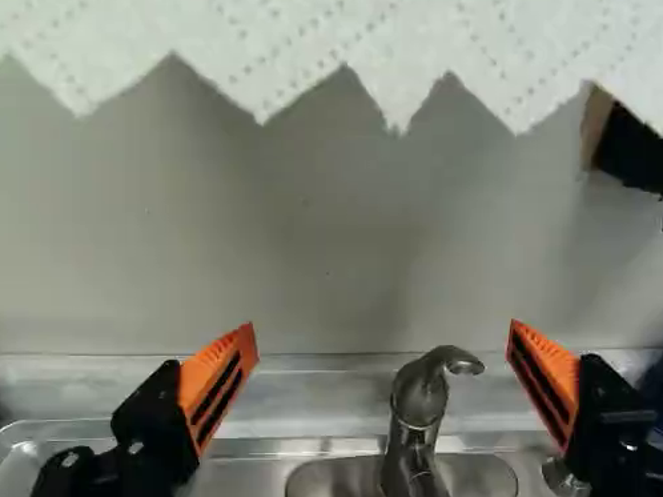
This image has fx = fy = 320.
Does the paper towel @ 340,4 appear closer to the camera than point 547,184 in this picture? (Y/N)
Y
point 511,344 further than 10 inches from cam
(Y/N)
N
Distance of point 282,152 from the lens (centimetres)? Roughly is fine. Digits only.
27
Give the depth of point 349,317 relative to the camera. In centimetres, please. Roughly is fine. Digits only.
36
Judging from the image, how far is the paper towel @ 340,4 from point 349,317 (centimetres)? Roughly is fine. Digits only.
33
